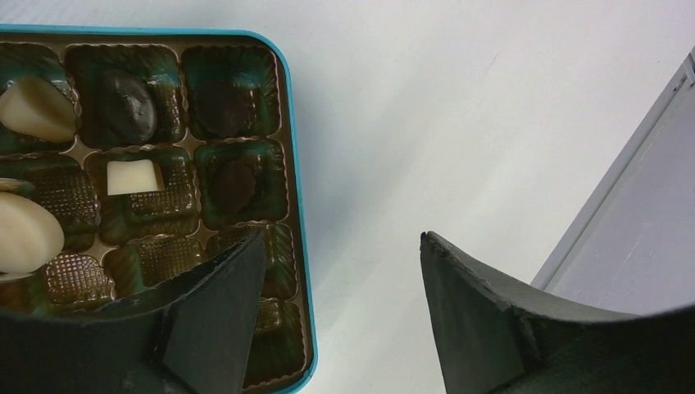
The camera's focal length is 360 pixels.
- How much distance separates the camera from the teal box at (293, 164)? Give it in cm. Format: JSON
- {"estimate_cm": 16.8}
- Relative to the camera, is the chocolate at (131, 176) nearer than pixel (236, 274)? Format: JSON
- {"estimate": false}
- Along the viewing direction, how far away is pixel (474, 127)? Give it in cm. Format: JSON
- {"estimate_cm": 27.6}
